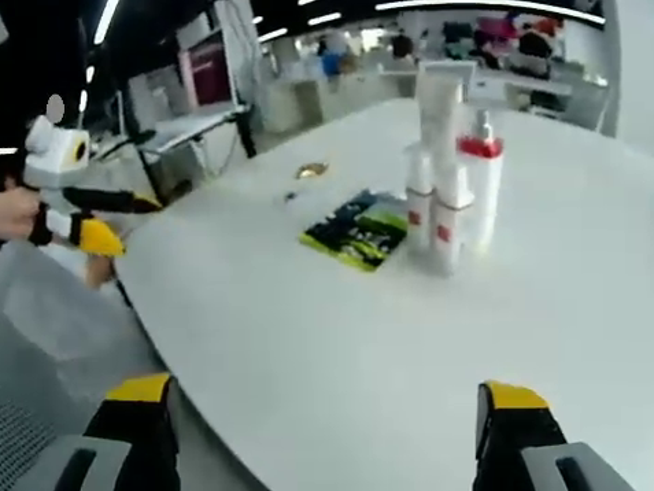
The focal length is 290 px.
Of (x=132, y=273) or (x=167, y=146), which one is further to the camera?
(x=167, y=146)

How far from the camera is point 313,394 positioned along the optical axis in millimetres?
204

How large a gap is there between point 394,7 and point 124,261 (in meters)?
4.59

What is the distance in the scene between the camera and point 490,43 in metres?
2.69

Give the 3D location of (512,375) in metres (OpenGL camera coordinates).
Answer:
(0.146, -0.101, -0.178)

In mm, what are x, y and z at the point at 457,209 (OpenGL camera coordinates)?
(113, 32, -233)

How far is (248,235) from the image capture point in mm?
408

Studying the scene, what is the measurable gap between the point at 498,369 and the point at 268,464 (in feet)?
0.62

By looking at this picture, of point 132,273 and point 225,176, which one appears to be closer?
point 132,273

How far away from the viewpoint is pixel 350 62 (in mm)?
2595

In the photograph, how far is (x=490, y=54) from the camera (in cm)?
275.5

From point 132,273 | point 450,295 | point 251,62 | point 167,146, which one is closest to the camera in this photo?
point 450,295

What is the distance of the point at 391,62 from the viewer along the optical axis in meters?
2.62

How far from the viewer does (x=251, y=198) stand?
512 mm

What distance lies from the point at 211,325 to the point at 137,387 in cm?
20.6

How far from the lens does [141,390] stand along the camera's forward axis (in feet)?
0.26

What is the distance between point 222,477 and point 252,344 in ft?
0.42

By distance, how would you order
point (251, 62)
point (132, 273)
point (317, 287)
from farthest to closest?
point (251, 62) > point (132, 273) > point (317, 287)

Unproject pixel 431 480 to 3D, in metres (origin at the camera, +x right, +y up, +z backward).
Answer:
(0.069, -0.151, -0.132)

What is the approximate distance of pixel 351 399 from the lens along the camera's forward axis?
0.20 meters

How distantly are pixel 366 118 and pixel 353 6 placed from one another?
13.112ft

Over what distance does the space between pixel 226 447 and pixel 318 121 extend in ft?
11.84

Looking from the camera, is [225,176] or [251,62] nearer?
[225,176]
